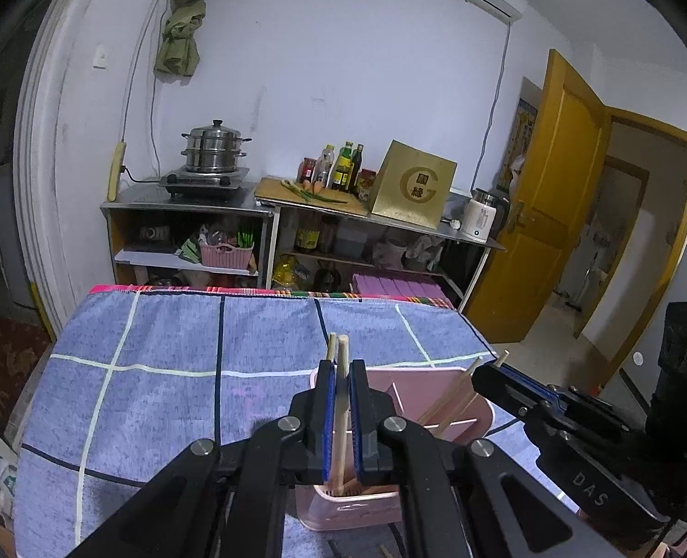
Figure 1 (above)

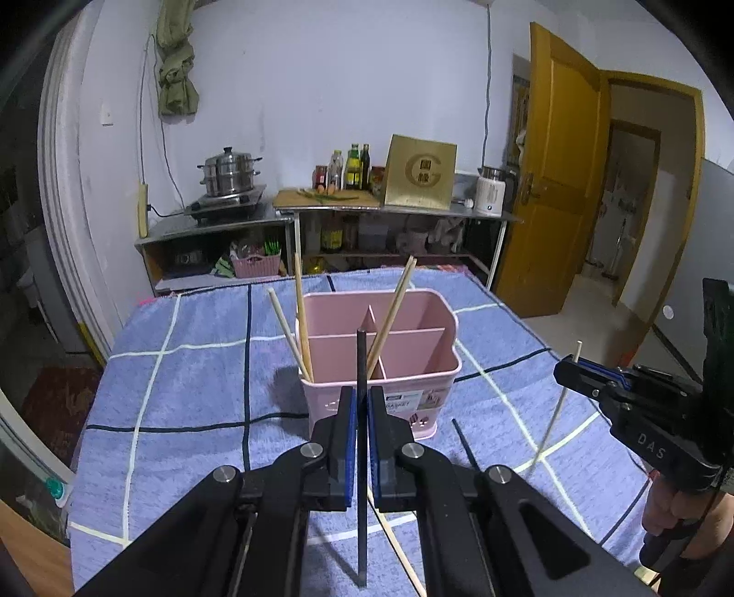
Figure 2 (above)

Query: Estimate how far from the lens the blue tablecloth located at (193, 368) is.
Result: 359 millimeters
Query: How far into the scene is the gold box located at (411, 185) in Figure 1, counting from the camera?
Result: 1056 millimeters
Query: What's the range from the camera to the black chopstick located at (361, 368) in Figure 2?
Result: 131 millimeters
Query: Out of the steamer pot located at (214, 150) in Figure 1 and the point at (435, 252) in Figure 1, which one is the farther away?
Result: the point at (435, 252) in Figure 1
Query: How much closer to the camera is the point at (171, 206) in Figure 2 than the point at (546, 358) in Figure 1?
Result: 607 millimeters
